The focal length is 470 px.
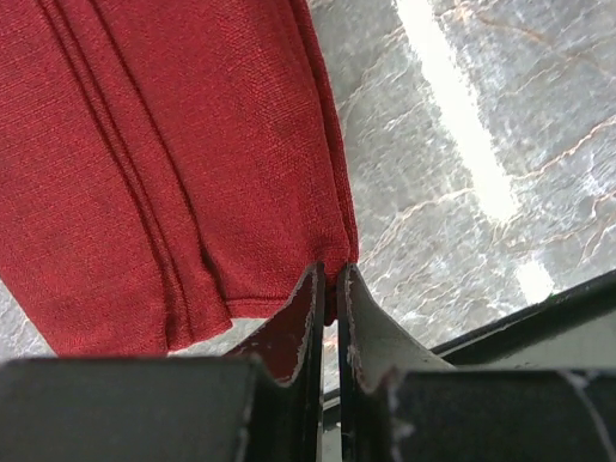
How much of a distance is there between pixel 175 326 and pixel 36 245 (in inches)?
2.62

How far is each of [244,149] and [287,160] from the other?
0.73 inches

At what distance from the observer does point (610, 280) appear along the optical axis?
215mm

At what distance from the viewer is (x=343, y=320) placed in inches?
4.01

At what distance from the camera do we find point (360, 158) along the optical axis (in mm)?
193

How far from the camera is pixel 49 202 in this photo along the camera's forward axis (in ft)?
0.637

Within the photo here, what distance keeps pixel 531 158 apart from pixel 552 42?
0.151 ft

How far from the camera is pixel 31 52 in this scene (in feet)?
0.561

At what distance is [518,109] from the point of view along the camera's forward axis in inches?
7.14

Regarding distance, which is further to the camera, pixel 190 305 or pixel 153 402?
pixel 190 305

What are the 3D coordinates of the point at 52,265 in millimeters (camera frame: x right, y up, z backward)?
(-109, -14, -206)

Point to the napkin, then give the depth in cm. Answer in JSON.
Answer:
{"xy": [152, 132], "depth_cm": 18.3}

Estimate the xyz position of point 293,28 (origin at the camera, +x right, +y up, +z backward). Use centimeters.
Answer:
(-0.5, 7.0, -16.0)

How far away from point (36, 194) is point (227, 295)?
3.42 inches

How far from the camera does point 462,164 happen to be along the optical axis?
0.192 meters

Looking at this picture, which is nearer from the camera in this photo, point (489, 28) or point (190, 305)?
point (489, 28)

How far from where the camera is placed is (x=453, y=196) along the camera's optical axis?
0.199 m

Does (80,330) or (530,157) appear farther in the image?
(80,330)
